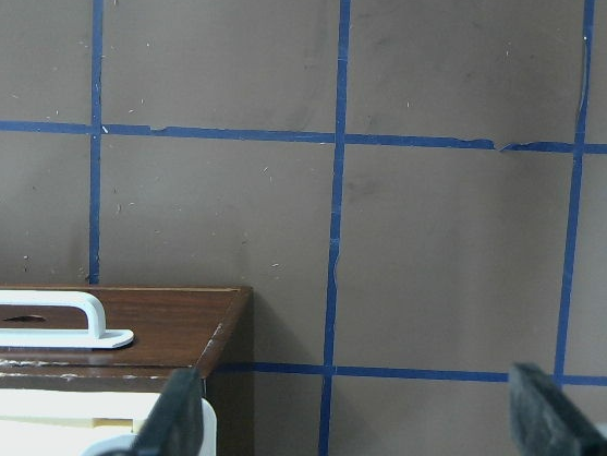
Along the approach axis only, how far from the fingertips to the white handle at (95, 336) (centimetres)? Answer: 22.0cm forward.
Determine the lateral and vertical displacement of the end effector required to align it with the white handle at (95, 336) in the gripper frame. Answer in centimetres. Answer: 18.2cm to the left, then 7.4cm down.
